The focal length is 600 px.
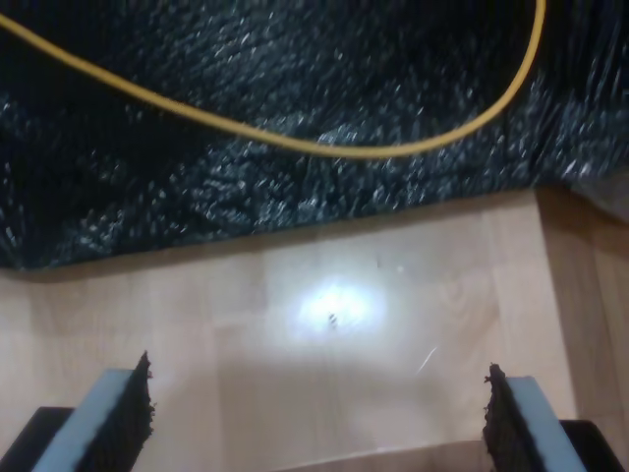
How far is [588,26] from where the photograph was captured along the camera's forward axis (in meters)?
0.43

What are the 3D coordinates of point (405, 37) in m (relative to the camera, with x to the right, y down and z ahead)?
(0.059, -0.137, 0.421)

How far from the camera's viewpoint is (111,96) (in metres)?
0.42

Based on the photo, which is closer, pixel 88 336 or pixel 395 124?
pixel 395 124

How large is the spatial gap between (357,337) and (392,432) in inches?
2.79

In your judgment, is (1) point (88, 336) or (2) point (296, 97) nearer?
(2) point (296, 97)

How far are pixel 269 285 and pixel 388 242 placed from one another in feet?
0.31

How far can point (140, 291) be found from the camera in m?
0.45

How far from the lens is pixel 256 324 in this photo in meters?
0.44

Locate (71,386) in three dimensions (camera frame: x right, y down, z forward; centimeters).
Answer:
(-18.3, 11.2, 44.0)

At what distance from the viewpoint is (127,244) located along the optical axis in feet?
1.37

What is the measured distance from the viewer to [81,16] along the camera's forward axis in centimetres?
41.8

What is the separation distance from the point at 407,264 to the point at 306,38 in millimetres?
173

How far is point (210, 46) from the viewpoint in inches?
16.14

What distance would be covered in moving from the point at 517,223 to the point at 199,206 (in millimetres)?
230

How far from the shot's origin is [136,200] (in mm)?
417

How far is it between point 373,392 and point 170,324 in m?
0.16

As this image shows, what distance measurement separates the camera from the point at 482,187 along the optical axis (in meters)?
0.42

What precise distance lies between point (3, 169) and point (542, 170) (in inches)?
14.67

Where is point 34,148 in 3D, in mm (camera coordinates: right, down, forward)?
(-198, -58, 416)
